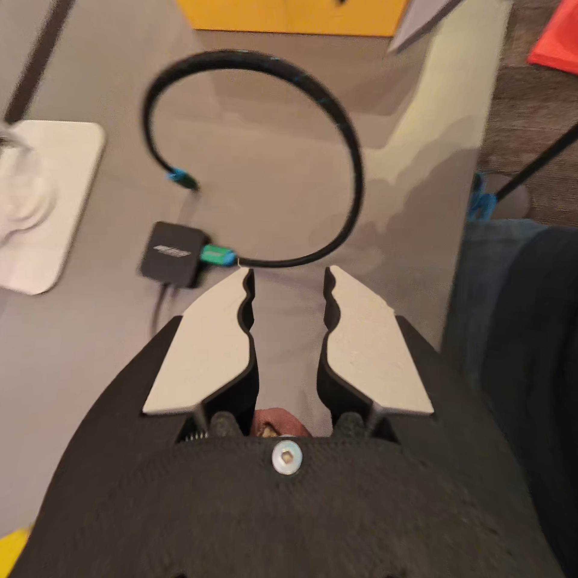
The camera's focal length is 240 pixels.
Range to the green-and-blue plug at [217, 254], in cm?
23 cm.

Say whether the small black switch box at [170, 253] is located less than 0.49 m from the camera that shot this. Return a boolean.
True

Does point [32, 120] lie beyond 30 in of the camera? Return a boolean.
False

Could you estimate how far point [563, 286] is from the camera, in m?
0.19 m.

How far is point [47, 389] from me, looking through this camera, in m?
0.26 m.

